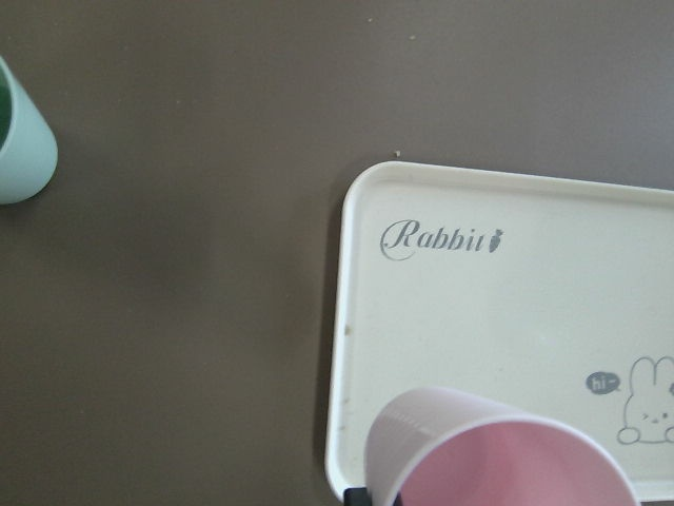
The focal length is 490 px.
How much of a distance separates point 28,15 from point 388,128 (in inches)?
8.94

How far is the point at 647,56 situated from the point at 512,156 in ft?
0.47

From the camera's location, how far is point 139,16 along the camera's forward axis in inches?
11.78

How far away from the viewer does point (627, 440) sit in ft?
1.17

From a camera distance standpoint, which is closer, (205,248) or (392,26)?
(205,248)

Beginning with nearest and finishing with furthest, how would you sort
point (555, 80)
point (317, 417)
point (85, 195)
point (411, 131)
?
point (85, 195) < point (317, 417) < point (411, 131) < point (555, 80)

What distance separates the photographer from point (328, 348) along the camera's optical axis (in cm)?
31.5

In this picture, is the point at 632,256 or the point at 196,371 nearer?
the point at 196,371

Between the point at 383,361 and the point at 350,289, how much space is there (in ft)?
0.17

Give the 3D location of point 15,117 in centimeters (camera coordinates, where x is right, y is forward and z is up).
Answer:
(-13.8, 20.9, 5.9)

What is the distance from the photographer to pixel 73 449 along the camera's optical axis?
282 mm

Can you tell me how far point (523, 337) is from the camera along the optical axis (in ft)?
1.12

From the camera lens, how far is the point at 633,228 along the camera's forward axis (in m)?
0.36

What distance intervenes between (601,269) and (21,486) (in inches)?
15.74

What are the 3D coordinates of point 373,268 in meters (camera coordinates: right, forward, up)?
(0.024, 0.322, -0.008)

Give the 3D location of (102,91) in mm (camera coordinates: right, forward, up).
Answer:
(-141, 293, 99)

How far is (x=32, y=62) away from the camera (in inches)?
11.25

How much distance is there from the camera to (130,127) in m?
0.30

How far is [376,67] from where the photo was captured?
0.33 m

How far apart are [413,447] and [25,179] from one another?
8.96 inches

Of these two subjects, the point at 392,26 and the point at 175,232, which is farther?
the point at 392,26

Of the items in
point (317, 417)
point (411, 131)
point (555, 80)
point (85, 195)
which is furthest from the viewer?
point (555, 80)
